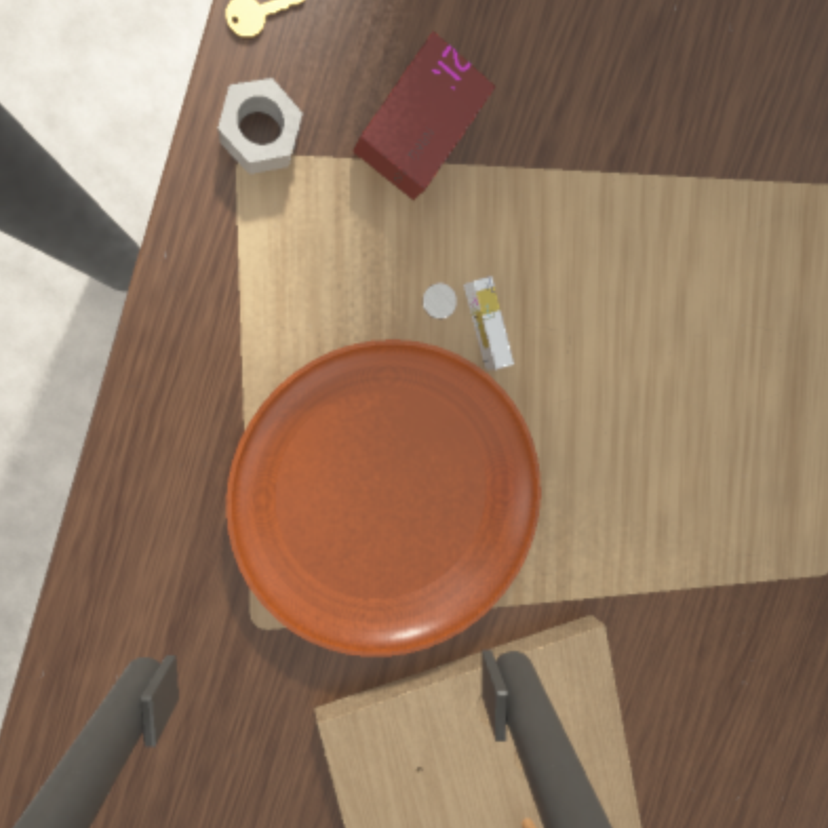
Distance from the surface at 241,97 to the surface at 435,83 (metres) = 0.103
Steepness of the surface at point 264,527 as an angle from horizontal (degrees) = 27
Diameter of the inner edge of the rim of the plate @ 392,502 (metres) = 0.179
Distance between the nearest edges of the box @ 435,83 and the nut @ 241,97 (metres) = 0.032
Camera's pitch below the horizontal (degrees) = 73
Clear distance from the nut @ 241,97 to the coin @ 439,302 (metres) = 0.104
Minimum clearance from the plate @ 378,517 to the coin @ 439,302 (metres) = 0.025
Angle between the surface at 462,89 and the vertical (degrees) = 90
